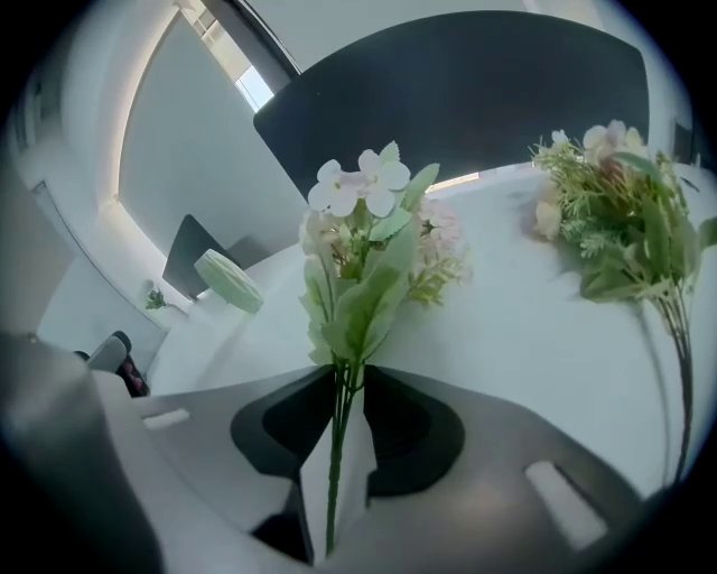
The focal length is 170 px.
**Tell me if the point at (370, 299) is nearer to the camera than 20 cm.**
yes

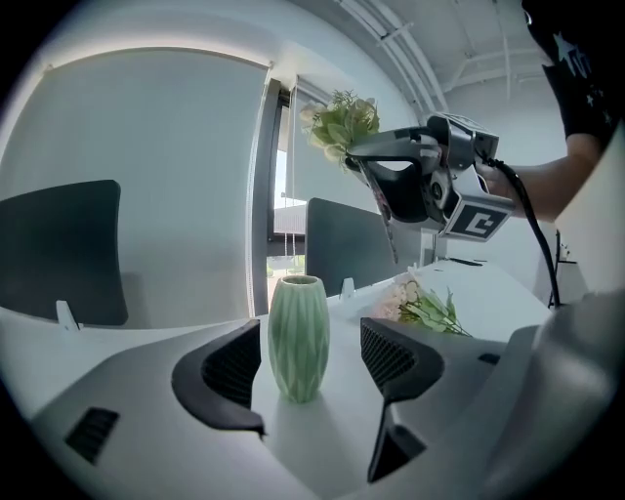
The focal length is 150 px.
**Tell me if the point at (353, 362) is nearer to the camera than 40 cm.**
yes

